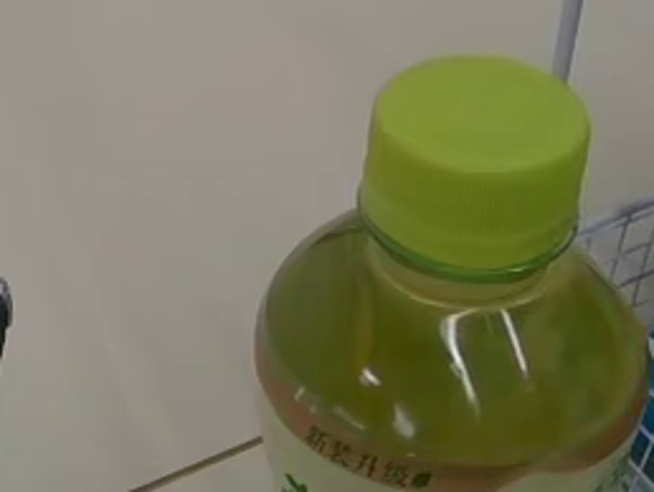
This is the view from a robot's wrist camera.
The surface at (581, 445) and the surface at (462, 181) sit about 4.7 centimeters from each other.
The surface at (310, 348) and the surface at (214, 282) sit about 18.5 centimeters from each other.
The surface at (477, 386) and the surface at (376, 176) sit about 3.3 centimeters from each other.
